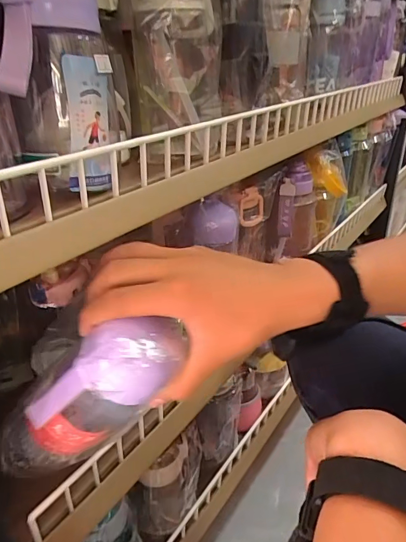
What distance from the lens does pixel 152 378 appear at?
27.4cm

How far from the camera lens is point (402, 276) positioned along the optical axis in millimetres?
325

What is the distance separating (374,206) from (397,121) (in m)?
0.224

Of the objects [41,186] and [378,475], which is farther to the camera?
[41,186]

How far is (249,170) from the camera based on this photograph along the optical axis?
18.83 inches

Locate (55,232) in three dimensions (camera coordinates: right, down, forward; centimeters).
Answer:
(-10.5, -2.7, 29.0)

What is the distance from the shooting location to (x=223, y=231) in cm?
51.5

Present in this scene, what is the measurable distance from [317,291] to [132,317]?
0.136m

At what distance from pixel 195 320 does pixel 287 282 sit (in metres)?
0.073

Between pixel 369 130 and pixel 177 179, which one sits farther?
pixel 369 130

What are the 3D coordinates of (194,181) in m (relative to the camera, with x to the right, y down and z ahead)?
(-0.009, -0.089, 0.405)

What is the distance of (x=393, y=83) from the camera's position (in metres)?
0.980

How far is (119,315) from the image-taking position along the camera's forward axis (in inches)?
10.82

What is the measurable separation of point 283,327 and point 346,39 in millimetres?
739

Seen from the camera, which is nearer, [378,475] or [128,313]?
[378,475]

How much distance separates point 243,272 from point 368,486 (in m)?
0.150

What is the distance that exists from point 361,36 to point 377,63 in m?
0.122

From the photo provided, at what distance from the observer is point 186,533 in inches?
24.72

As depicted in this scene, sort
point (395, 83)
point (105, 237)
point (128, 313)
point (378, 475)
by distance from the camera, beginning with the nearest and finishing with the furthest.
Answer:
point (378, 475) → point (128, 313) → point (105, 237) → point (395, 83)

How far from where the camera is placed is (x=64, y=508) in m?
0.391

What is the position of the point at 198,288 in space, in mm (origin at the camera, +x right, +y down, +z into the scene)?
(-3, 12, 276)

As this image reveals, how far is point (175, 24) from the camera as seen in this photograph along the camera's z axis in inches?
15.22

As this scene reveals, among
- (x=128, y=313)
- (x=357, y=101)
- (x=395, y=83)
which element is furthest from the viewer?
(x=395, y=83)
